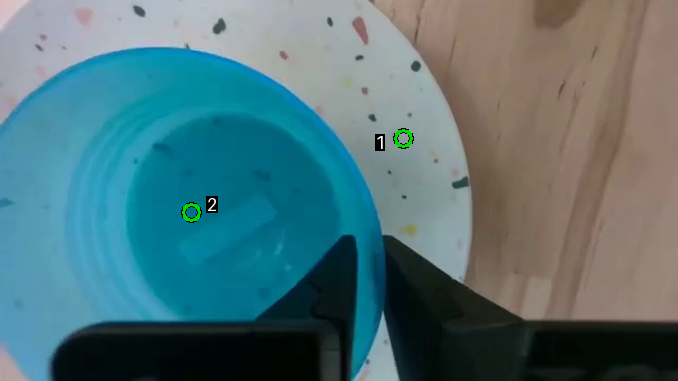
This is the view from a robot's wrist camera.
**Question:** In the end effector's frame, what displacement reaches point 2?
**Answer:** Point 2 is 7.0 centimeters left, 0.2 centimeters up and 2.9 centimeters forward.

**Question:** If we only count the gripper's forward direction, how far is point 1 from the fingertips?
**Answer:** 1.4 centimeters or so.

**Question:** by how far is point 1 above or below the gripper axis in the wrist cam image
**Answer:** About 3.4 centimeters up.

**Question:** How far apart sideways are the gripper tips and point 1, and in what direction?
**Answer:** I'd say 1.0 centimeters right.

